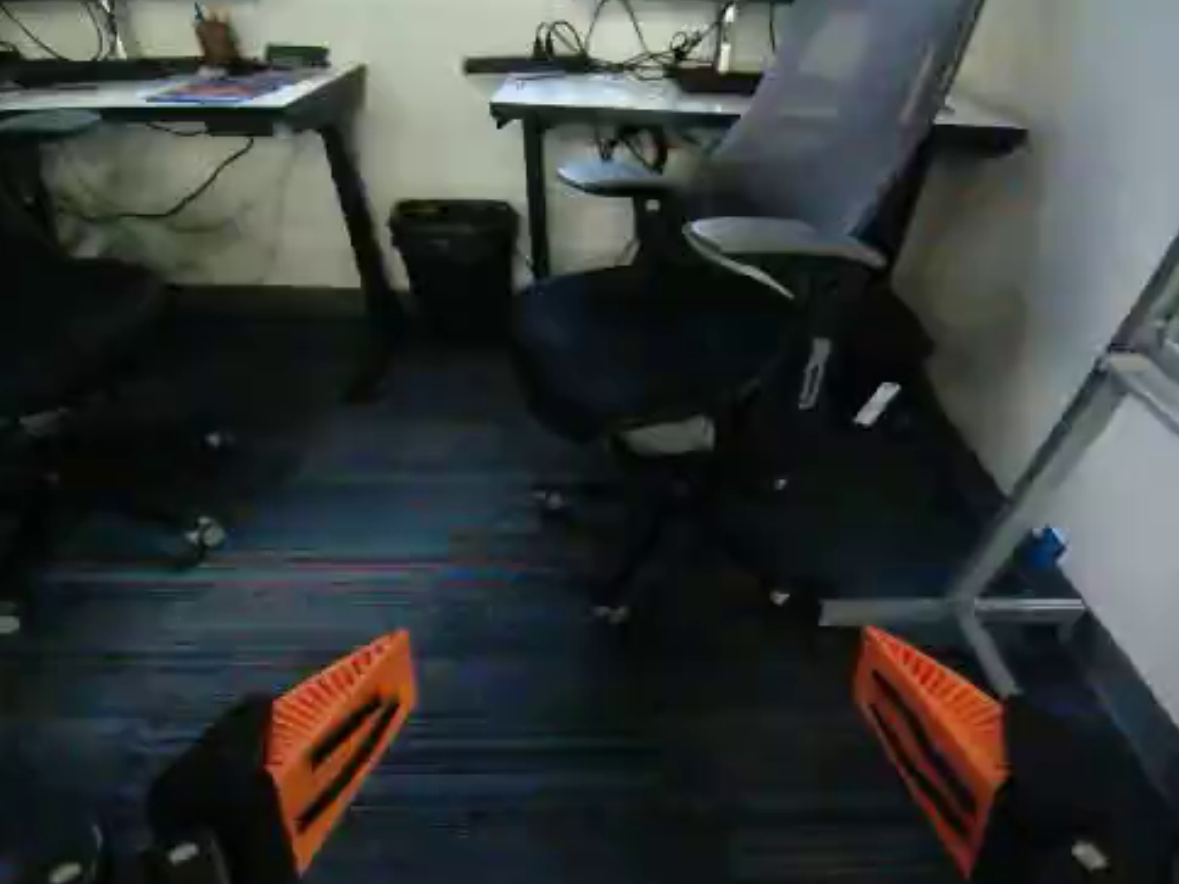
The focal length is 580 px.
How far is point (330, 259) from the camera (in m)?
2.04
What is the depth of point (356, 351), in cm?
193.5
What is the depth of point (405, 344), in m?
1.98
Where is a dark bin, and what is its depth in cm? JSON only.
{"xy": [459, 269], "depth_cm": 181.5}
